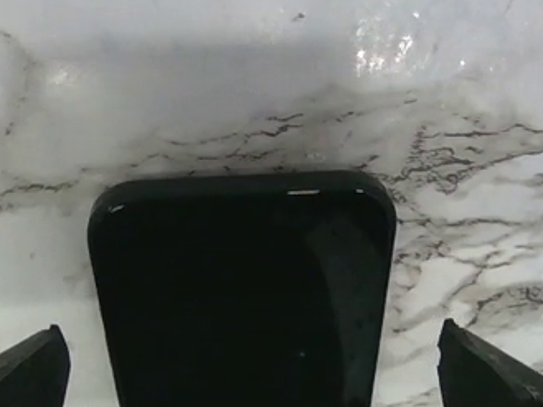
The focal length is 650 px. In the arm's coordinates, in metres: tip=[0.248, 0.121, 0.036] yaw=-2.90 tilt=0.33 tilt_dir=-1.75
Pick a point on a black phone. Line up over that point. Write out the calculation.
Black phone: at (243, 284)
Spot straight below the gripper: (244, 302)
Error right in the picture ≈ 0.000 m
Error up in the picture ≈ 0.006 m
Picture right, in the arm's axes = (cos(yaw), sin(yaw)) = (cos(-2.90), sin(-2.90)) = (-0.971, -0.239)
Picture up, in the arm's axes = (-sin(yaw), cos(yaw)) = (0.239, -0.971)
Move = error right * picture right + error up * picture up = 0.000 * (-0.971, -0.239) + 0.006 * (0.239, -0.971) = (0.001, -0.006) m
Goal = tip + move = (0.248, 0.121) + (0.001, -0.006) = (0.249, 0.115) m
Distance to move = sqrt(0.001^2 + (-0.006)^2) = 0.006 m
Lined up before moving (within 0.02 m)? 0.006 < 0.02, so yes
